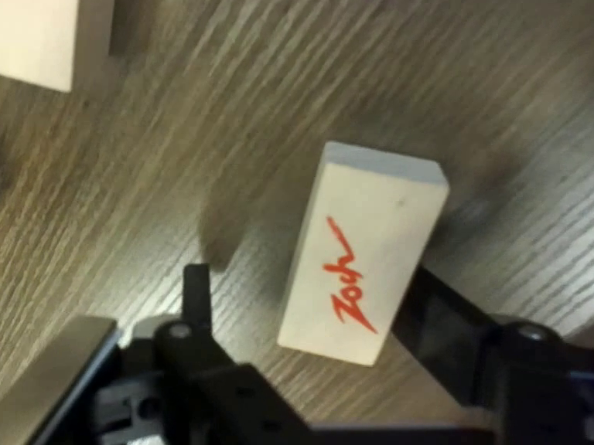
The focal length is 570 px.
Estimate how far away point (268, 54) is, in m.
0.139
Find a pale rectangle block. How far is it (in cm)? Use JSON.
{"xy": [362, 263], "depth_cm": 13.6}
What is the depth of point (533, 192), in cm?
14.5
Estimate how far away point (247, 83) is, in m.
0.144
